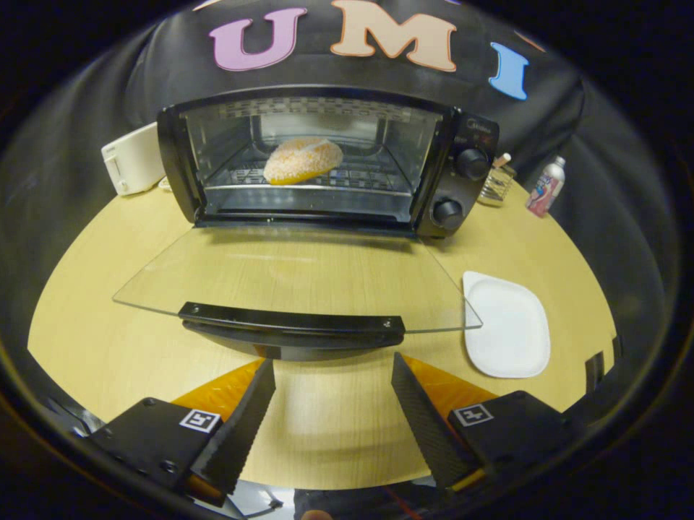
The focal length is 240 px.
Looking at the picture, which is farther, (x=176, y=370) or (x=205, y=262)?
(x=205, y=262)

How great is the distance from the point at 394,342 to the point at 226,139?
0.334 m

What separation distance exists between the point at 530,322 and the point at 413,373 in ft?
0.756

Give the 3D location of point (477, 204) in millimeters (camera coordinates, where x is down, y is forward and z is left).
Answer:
(-132, 422, -268)

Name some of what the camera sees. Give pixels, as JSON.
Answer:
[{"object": "toaster oven", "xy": [329, 162]}, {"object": "white appliance", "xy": [132, 159]}, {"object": "lowered glass door", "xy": [301, 277]}, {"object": "bench", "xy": [105, 310]}, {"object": "little bottle", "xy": [546, 187]}]

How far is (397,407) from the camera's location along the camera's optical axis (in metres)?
0.157

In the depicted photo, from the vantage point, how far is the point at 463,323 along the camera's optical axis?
22.2 cm

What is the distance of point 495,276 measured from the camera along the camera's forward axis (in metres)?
0.280

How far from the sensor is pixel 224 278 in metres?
0.229

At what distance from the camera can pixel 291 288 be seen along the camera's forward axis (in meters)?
0.231

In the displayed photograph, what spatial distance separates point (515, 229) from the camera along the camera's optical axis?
0.383 meters

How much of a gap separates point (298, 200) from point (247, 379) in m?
0.231

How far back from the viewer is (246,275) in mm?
235

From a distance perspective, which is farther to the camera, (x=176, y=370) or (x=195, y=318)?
(x=176, y=370)

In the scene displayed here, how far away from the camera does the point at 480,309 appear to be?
235 millimetres

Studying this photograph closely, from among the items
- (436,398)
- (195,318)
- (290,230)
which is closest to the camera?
(436,398)

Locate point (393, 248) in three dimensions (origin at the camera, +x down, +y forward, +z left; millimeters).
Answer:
(-16, 291, -58)

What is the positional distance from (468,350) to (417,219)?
175 mm
